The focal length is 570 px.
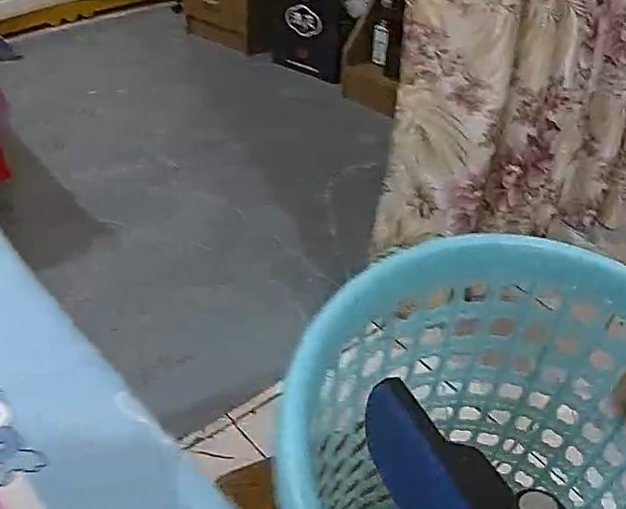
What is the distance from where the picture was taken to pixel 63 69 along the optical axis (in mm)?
1771

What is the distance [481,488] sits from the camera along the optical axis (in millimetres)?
85

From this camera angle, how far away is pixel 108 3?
2303 mm

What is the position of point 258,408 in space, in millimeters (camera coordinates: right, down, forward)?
(-73, 222, 817)

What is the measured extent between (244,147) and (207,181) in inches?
7.14

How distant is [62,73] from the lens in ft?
5.70

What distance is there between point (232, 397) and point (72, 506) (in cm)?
66.0

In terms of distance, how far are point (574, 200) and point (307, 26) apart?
1047 millimetres

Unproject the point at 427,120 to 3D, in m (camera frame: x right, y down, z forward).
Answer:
(0.149, -0.162, 0.700)

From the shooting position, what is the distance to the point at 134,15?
2.30m

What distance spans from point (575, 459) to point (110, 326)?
2.487ft

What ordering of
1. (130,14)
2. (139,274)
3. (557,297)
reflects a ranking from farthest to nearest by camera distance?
1. (130,14)
2. (139,274)
3. (557,297)

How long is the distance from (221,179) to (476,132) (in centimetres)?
72.8

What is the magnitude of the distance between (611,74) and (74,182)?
1.16m

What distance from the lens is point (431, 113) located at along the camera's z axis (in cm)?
69.4

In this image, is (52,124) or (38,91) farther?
(38,91)

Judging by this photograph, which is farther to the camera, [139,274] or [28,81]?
[28,81]

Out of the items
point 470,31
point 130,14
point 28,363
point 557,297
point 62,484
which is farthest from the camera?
point 130,14

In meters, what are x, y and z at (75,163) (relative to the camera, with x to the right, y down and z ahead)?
(-0.562, -0.221, 1.282)

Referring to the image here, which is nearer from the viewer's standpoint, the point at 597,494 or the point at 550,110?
the point at 597,494

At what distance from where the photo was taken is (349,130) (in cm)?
153.2

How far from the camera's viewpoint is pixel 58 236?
3.478ft

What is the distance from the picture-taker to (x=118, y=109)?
153.5cm
